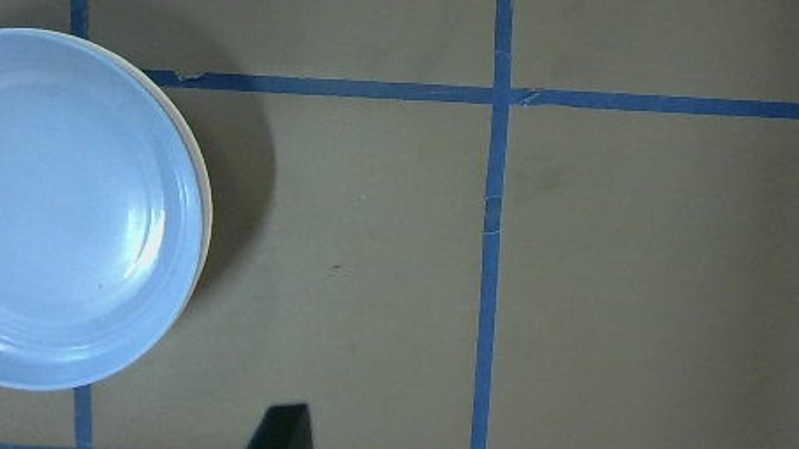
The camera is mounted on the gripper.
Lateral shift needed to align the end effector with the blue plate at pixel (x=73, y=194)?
Left: 10.3 inches
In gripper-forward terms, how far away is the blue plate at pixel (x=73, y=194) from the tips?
12.6 inches
